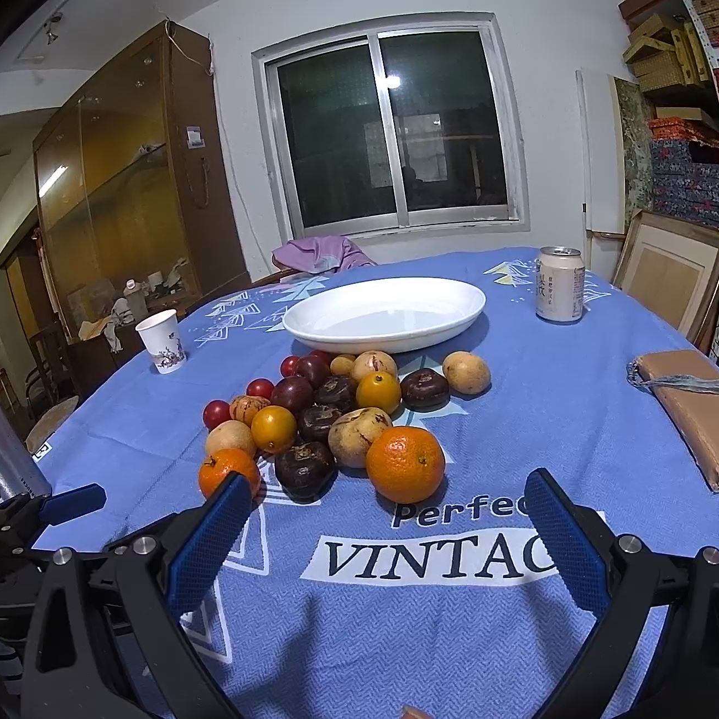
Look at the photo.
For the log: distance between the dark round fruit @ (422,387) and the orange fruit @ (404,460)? That's roughly 10.7 centimeters.
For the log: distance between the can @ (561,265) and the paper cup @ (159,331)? That's roughly 55.3 centimeters.
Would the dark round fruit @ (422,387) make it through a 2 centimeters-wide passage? no
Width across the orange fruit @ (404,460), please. About 4.6 centimeters across.
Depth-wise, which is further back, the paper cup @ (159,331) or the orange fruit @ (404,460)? Farther: the paper cup
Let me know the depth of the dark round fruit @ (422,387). It's about 28.4 centimeters away.
